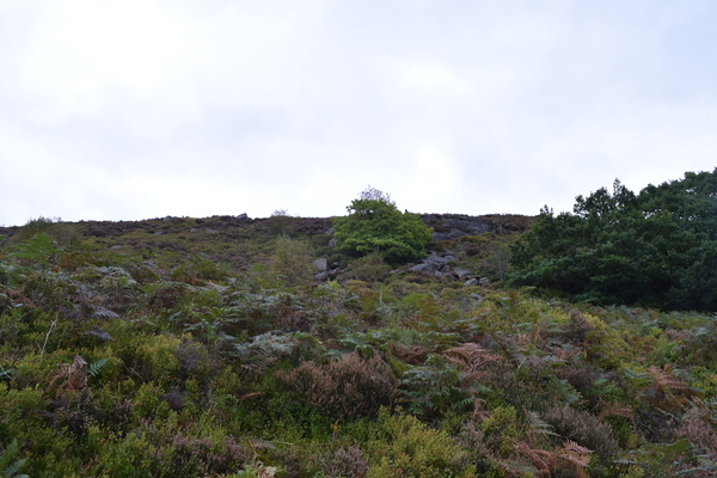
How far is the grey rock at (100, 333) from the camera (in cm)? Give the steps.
Endpoints: (85, 330), (113, 339)
True span ≈ 26.1 cm
Apparent span = √((113 − 85)² + (339 − 330)²) = 29 px
Focal length ≈ 400 px
Depth = focal length × true span ÷ apparent span = 400 × 26.1 ÷ 29 = 360.0 cm
